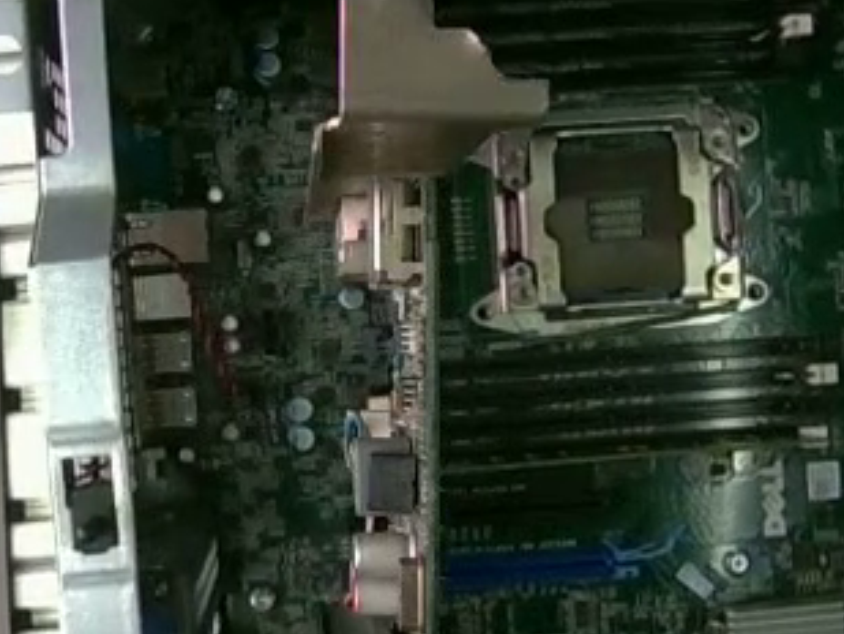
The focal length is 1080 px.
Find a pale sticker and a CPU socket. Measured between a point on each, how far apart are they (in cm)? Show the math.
Pale sticker: at (820, 474), depth ≈ 36.8 cm
CPU socket: at (621, 195), depth ≈ 36.1 cm
Difference in the image plane ≈ 11.8 cm
Depth difference = 36.8 - 36.1 = 0.7 cm
Distance = √(difference in the image plane² + depth difference²) = √(11.8² + 0.7²) = 11.8 cm
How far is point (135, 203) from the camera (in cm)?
34.9
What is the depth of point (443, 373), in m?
0.36
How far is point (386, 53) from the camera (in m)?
0.12
